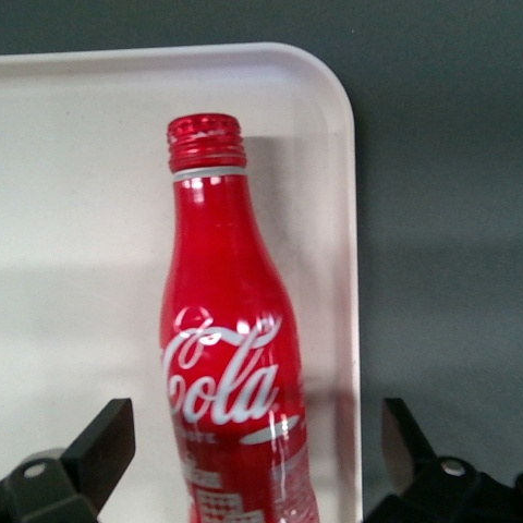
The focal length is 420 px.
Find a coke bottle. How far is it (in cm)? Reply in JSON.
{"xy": [227, 360], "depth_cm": 13.0}
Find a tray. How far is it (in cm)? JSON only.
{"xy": [34, 218], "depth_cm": 18.7}
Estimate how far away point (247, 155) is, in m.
0.18
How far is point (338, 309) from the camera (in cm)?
18.7
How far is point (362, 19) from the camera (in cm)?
17.9
